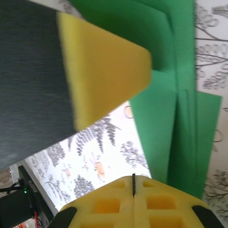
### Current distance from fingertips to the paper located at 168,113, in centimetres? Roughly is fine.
4

